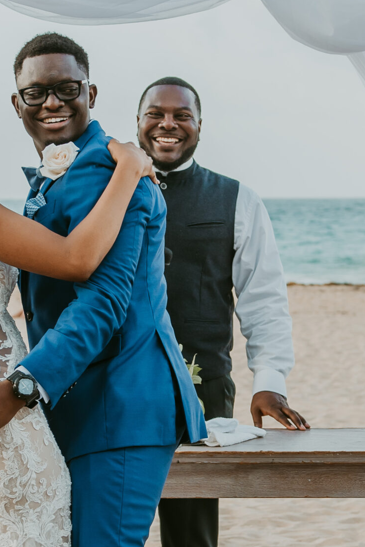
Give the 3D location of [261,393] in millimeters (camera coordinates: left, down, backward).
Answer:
(-288, 441, -3776)

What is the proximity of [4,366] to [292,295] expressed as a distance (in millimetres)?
21151

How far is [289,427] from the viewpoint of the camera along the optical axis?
3.68 m

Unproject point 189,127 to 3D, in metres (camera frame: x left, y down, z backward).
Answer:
(-0.02, -0.55, -4.00)

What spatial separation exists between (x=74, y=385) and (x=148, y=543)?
3791 mm

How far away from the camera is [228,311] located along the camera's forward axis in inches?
158

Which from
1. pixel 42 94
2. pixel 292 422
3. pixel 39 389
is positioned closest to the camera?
pixel 39 389

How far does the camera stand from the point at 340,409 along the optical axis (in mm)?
10205

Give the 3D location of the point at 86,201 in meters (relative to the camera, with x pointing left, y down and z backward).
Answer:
(0.24, -0.18, -2.56)

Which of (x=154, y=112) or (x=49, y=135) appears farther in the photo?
(x=154, y=112)

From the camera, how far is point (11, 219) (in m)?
2.42

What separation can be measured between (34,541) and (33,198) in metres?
0.86

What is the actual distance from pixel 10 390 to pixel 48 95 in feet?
2.84

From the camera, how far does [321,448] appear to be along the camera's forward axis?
3190 mm

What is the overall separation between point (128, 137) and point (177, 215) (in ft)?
1.21

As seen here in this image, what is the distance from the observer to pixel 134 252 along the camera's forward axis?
2531 mm

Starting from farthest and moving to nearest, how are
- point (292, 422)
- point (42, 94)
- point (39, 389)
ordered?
point (292, 422) > point (42, 94) > point (39, 389)

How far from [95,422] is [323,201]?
1890 inches

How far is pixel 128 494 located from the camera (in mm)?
2483

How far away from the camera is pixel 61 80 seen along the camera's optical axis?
9.10 feet

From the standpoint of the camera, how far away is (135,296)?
8.48 ft

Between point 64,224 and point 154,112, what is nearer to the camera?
point 64,224

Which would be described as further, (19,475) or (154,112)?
(154,112)
